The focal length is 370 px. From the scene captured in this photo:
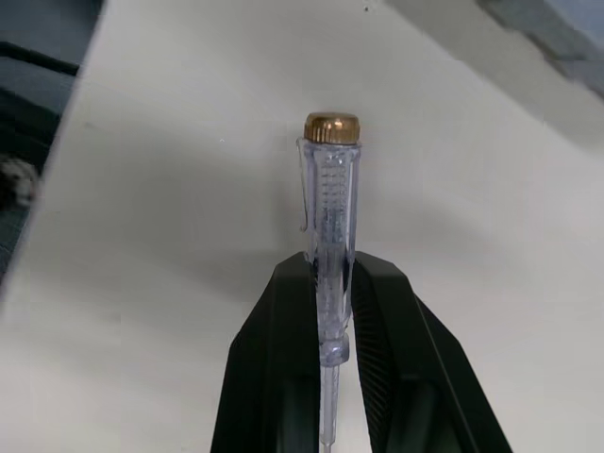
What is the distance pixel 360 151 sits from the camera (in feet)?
0.315

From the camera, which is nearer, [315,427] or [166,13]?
[315,427]

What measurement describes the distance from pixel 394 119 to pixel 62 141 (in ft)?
0.289

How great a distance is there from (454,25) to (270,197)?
6.4 centimetres

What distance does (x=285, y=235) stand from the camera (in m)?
0.105

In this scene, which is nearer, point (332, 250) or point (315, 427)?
point (315, 427)

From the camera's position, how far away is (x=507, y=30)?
0.303 feet

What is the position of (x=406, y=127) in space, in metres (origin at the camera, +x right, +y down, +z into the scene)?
(0.028, -0.027, 0.098)

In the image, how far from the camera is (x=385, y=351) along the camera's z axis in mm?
64

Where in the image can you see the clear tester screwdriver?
(328, 189)

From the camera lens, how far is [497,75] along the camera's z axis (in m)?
0.096

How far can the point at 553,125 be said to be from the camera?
0.102 meters

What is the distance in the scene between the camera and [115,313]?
11.2 centimetres

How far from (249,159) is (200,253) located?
3.1 centimetres

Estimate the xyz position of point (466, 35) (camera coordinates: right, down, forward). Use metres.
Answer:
(0.041, -0.049, 0.092)

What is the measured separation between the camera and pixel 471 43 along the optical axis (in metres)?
0.093

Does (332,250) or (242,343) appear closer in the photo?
(242,343)

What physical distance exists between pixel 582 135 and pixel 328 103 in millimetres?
74
